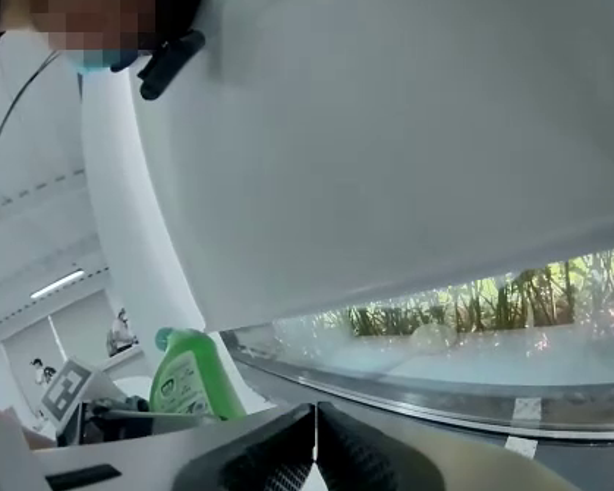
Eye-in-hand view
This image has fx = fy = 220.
Find the bottle and give the pixel.
(189,375)
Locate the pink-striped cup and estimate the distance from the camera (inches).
not in this picture
Quick one: depth of pixel (167,254), in inches?
21.9
Find the distance between pixel (145,425) and the camera. Report lengths in inches.
3.9
